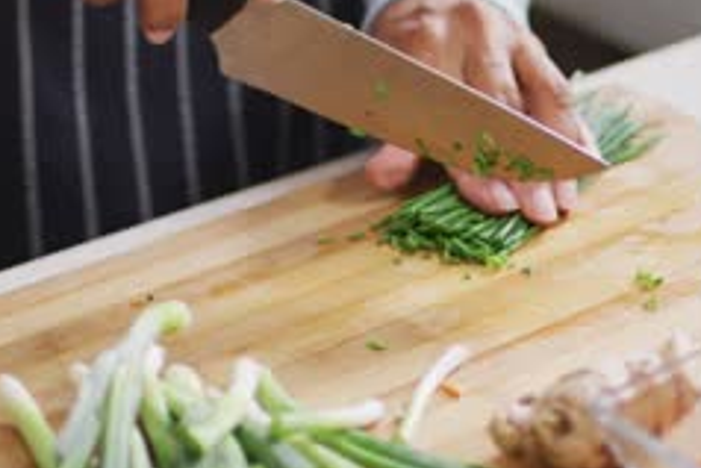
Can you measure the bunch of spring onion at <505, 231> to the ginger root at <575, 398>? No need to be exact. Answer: 0.2 m
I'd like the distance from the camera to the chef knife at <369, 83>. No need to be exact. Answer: 1.3 m
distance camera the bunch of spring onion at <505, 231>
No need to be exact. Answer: 1.3 m
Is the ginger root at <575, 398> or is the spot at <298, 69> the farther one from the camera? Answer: the spot at <298, 69>
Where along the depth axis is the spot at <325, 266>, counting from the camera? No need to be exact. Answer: 1.3 m
